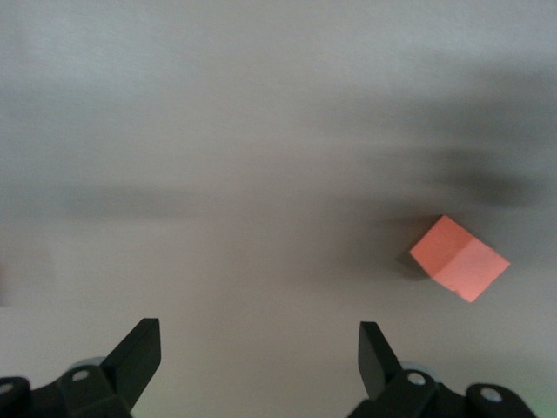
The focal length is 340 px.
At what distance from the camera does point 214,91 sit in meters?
0.330

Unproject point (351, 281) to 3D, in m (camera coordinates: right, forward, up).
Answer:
(0.087, 0.418, -0.086)

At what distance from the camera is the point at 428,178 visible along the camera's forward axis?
375 millimetres

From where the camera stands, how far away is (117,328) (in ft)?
1.393

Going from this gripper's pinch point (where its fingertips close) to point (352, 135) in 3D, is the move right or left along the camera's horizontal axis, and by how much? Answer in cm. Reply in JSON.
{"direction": "right", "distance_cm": 8.5}

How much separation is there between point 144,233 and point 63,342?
19.5 centimetres

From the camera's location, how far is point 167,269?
39.8 cm

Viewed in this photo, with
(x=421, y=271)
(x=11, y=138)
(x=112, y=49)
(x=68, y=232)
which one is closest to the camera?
(x=112, y=49)

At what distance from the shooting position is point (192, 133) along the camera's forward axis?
0.343 metres

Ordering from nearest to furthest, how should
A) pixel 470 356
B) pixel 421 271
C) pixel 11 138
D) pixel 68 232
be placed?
pixel 11 138
pixel 68 232
pixel 421 271
pixel 470 356

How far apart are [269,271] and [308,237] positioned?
63 millimetres

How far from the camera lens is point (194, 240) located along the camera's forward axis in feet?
1.267

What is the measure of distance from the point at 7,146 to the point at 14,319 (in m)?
0.217

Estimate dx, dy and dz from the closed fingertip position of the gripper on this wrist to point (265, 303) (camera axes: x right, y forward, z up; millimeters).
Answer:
(-10, 258, -51)

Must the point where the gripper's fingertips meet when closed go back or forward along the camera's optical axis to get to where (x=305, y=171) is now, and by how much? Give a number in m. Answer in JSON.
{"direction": "forward", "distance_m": 0.200}

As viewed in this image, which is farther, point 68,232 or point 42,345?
point 42,345

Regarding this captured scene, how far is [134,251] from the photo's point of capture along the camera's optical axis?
38.7cm

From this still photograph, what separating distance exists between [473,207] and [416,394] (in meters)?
0.352

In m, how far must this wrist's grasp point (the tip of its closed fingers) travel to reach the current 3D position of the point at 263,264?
0.238

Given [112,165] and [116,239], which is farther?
[116,239]

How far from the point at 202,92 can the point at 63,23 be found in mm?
134

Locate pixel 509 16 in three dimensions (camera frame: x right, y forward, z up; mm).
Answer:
(218, 320, 188)

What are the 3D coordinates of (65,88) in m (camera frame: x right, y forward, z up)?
(-0.207, 0.321, 0.119)

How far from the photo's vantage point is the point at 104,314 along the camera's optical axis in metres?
0.416

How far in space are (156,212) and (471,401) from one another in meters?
0.340

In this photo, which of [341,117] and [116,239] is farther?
[116,239]

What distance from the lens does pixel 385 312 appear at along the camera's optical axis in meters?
0.438
